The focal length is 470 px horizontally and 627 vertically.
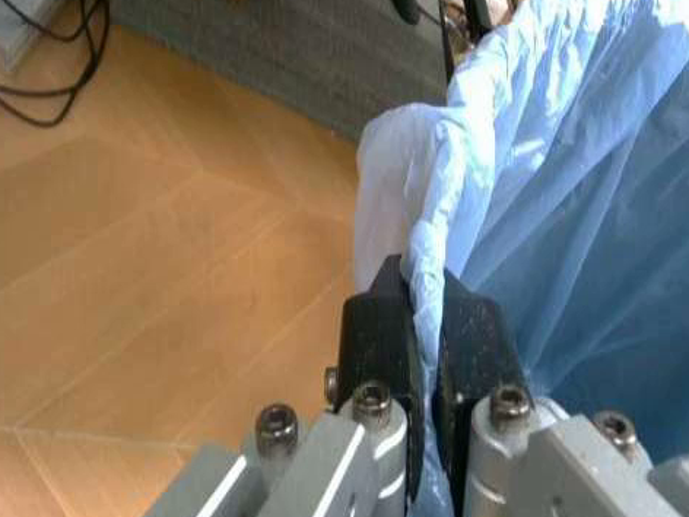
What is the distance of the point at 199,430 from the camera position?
2.421 feet

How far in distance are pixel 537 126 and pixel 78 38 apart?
3.096 feet

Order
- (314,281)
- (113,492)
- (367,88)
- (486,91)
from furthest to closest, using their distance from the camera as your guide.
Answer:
1. (367,88)
2. (314,281)
3. (113,492)
4. (486,91)

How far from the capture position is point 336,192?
105.1 cm

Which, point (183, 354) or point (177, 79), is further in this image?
point (177, 79)

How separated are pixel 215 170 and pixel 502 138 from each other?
822 mm

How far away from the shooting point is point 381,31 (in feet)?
3.813

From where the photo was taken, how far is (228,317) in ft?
2.725

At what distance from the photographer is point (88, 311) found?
734 mm

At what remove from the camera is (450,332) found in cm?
10.2

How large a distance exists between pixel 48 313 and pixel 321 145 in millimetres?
589

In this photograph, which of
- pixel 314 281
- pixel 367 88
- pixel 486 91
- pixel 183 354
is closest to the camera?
pixel 486 91

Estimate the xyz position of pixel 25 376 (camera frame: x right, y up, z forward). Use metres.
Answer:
(-0.439, -0.122, 0.667)

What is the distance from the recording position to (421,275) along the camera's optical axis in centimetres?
10.5

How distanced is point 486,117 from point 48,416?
71.6cm

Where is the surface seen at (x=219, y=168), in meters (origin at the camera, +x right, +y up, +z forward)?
(-0.241, 0.130, 0.934)

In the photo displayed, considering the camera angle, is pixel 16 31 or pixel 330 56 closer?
pixel 16 31

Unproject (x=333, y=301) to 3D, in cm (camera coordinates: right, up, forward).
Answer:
(-2.1, -6.4, 93.6)

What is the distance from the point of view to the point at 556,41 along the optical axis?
0.527 feet

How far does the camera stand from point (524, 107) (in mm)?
167

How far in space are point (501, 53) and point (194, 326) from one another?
72.7 cm

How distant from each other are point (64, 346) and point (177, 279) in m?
0.181
